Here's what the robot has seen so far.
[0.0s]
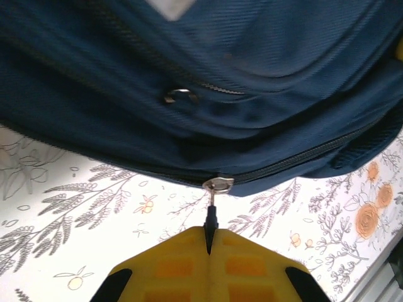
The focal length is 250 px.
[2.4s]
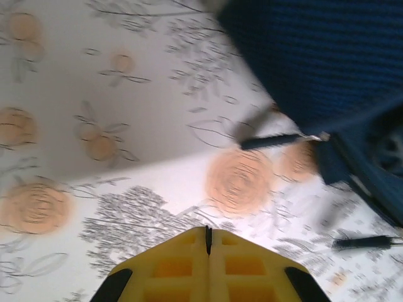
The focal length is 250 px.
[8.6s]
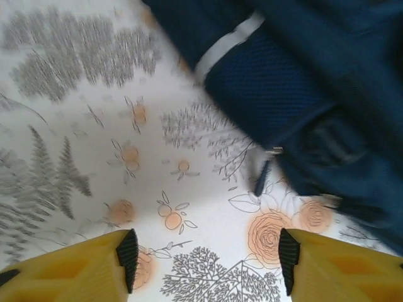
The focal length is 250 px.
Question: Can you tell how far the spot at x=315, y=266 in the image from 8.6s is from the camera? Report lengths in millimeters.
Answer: 64 millimetres

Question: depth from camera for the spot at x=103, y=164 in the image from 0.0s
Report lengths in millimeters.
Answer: 160 millimetres

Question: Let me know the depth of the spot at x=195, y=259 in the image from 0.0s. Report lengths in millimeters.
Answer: 68 millimetres

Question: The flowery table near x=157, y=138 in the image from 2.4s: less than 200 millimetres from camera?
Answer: yep

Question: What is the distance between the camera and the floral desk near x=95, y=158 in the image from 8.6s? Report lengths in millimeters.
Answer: 187 millimetres

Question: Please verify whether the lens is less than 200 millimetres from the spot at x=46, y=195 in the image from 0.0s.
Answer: yep

